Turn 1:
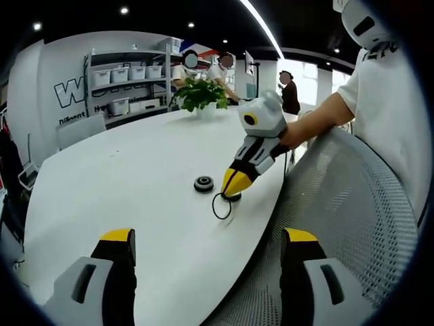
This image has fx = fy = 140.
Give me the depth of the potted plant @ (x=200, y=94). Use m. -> 0.85
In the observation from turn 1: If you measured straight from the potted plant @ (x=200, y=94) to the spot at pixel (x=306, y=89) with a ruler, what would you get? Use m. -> 5.31
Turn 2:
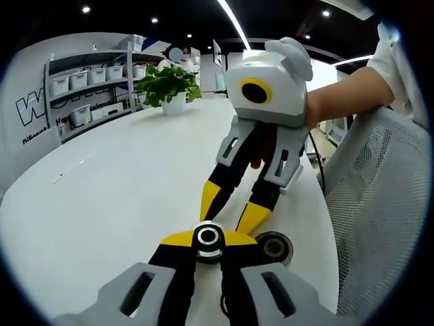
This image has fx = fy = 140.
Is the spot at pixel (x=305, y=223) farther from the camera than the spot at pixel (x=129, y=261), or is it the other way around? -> spot at pixel (x=305, y=223)
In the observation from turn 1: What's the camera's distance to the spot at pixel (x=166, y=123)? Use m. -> 0.90
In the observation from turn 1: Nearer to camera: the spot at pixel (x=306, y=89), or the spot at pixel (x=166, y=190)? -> spot at pixel (x=166, y=190)
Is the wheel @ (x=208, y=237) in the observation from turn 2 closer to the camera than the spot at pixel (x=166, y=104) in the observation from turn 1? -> Yes
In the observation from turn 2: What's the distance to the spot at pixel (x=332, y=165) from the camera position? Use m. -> 0.20
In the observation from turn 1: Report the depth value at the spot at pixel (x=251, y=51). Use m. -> 4.30
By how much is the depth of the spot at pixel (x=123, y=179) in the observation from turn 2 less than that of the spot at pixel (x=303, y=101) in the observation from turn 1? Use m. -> 4.03
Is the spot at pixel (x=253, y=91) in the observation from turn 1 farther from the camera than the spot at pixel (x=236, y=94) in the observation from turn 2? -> Yes
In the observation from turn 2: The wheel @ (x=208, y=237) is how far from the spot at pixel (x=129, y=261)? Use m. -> 0.09
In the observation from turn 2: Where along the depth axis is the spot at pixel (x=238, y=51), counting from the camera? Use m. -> 4.25
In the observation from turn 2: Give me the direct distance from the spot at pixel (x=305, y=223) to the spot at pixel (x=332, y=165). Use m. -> 0.14
